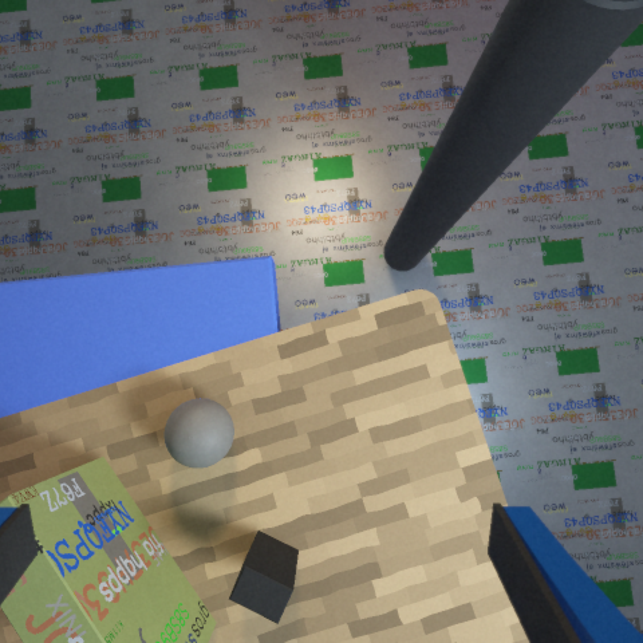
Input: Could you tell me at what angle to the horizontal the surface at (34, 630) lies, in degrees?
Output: Roughly 0 degrees.
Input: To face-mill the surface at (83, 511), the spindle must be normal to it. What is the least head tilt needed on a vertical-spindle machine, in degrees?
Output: Roughly 90 degrees.
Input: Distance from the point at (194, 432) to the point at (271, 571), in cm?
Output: Roughly 8.2cm.
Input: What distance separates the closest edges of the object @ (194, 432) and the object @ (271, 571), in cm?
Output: Roughly 4.9cm.
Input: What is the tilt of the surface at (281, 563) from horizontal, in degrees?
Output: Roughly 90 degrees.
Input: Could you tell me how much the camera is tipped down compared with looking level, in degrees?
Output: Roughly 85 degrees.
